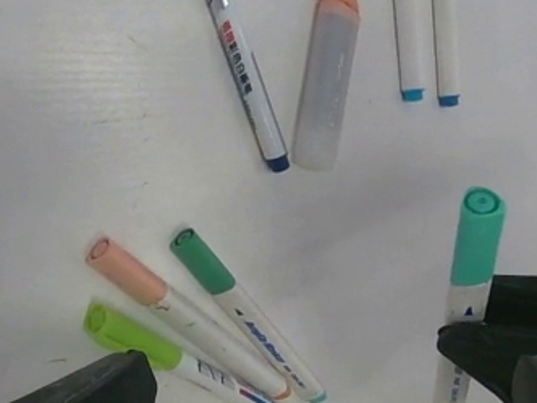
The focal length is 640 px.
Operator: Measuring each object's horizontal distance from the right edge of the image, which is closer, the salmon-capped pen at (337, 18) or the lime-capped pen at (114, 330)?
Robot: The salmon-capped pen.
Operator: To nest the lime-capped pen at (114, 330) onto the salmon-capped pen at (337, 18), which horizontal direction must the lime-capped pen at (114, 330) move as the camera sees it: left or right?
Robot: Right.
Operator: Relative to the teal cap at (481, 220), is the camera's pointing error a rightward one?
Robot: No.
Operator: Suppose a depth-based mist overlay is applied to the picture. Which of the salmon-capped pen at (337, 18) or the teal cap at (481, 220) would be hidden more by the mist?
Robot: The salmon-capped pen.
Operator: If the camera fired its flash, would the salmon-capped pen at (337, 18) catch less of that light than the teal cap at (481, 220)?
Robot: Yes.
